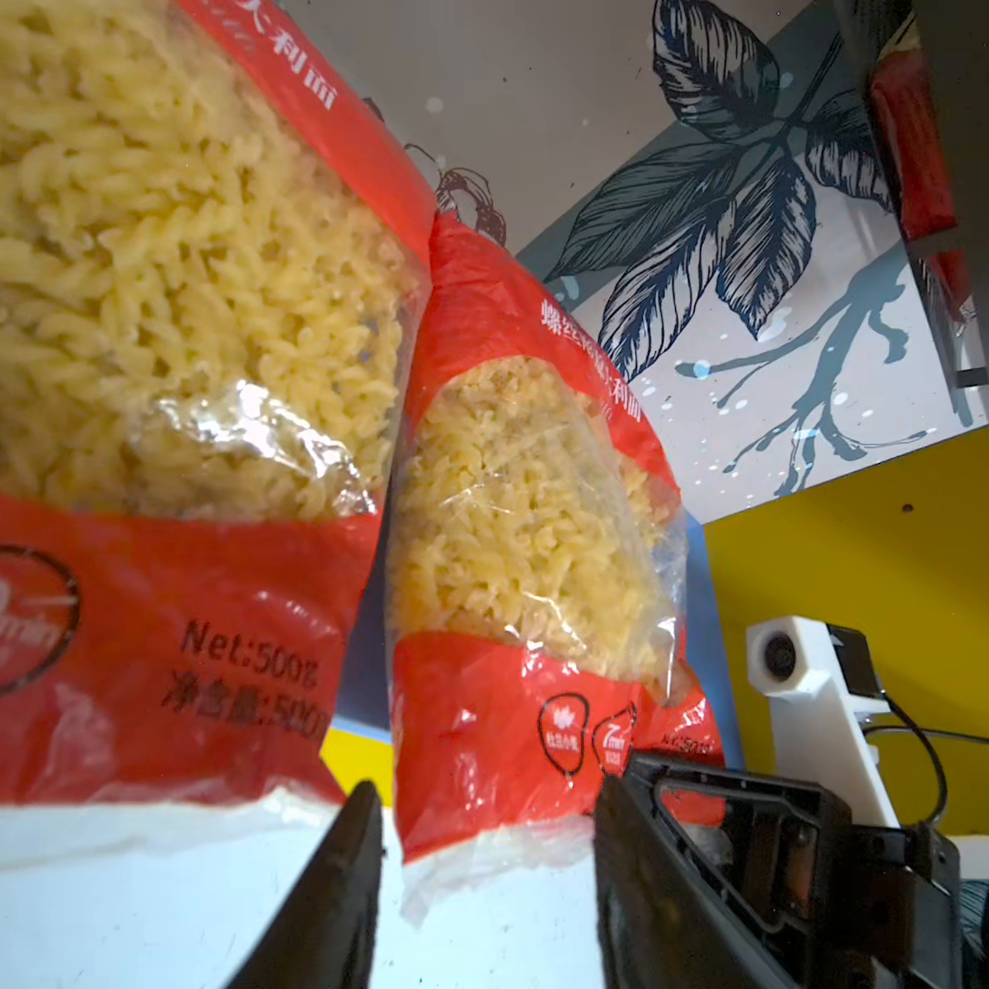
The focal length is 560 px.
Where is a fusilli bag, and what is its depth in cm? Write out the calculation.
Location: (536, 554)
Edge pixels: (535, 280), (559, 820)
Apparent span = √((559 - 535)² + (820 - 280)²) = 541 px
True span ≈ 17.3 cm
Distance = focal length × true span / apparent span = 560 × 17.3 / 541 = 17.9 cm
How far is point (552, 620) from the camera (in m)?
0.16
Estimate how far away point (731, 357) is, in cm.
60.0
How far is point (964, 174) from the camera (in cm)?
26.0
